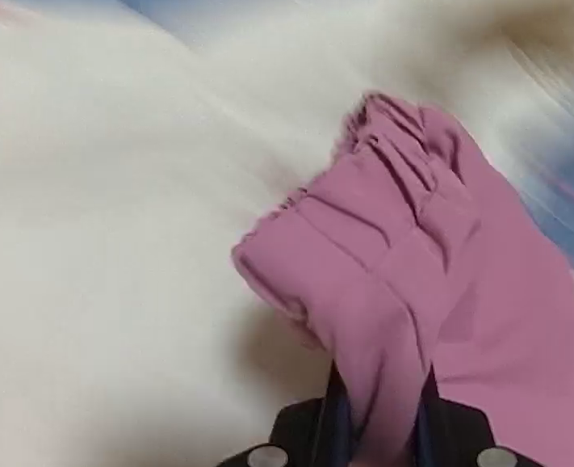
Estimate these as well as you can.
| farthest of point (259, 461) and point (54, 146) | point (54, 146) |
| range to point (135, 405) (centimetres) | 18 |
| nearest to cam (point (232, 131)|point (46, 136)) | point (46, 136) |
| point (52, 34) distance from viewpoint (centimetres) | 22 |
